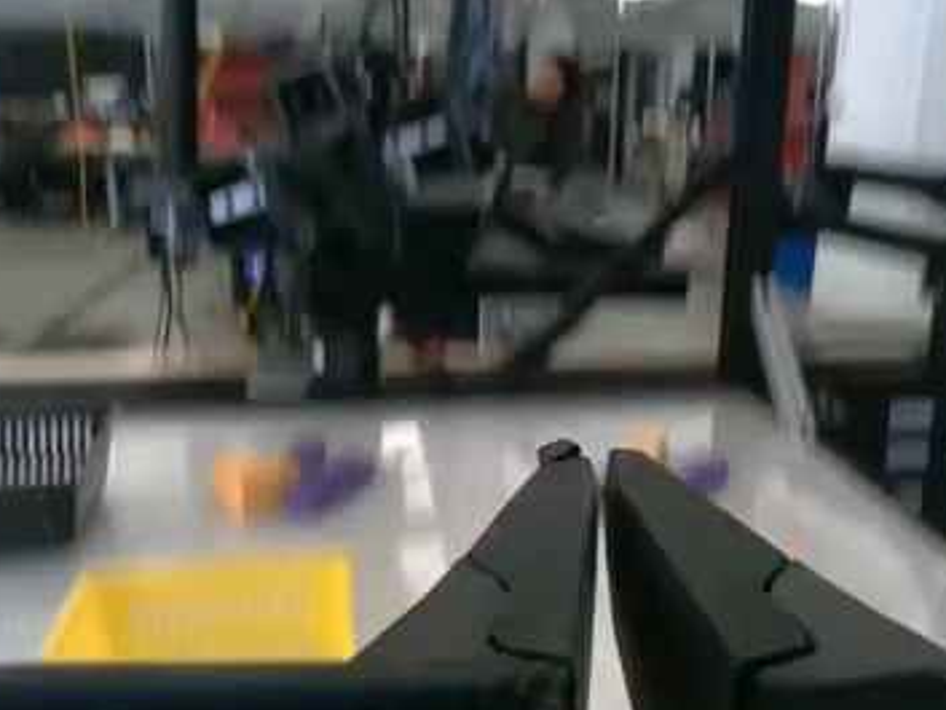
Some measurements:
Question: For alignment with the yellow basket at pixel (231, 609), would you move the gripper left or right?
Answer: Left

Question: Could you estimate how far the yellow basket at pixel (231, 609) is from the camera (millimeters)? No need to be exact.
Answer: 403 millimetres

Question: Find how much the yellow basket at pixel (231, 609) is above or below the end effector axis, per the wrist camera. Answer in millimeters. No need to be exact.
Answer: Down 203 millimetres

